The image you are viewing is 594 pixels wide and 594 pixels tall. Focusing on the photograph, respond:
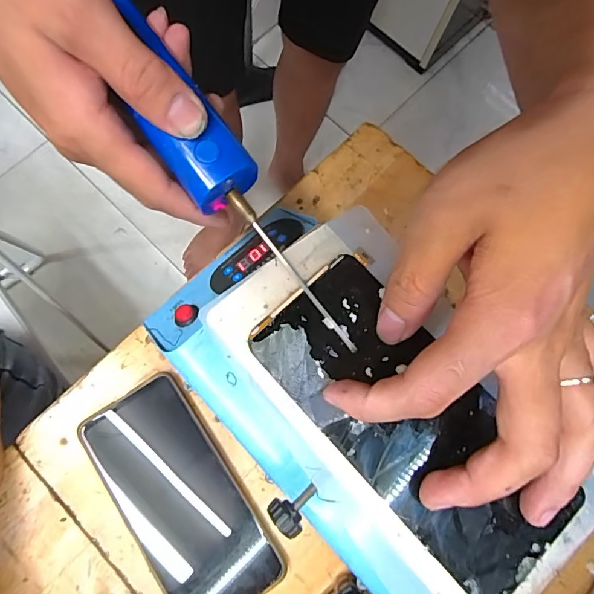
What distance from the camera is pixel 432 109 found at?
3.918ft

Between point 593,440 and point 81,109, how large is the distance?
249mm

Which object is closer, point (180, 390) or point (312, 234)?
point (312, 234)

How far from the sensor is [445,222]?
17.3 centimetres

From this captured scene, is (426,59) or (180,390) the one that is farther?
(426,59)

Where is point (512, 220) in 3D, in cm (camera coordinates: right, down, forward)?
(7.8, -2.8, 16.3)

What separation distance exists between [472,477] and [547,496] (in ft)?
0.119

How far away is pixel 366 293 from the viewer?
0.220 meters

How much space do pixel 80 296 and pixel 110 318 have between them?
0.089 metres

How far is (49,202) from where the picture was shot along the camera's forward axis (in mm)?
1043

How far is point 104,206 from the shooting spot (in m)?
1.068

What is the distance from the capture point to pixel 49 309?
3.111 feet

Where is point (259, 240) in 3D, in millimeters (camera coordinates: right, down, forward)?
(-27, -41, 308)

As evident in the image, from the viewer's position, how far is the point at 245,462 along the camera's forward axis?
323 millimetres

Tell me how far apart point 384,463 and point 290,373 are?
59mm

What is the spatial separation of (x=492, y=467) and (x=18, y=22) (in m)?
0.253

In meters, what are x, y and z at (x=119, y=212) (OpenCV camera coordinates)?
(-0.450, -0.214, 1.073)

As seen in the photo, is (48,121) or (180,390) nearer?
(48,121)

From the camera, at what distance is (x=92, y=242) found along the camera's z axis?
3.442 feet

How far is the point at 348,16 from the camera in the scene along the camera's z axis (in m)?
0.614

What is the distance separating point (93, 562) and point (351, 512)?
8.28 inches

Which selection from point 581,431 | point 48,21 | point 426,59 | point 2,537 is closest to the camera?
point 48,21

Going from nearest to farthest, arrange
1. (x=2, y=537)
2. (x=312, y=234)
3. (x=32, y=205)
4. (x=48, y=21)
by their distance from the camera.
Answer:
(x=48, y=21), (x=312, y=234), (x=2, y=537), (x=32, y=205)
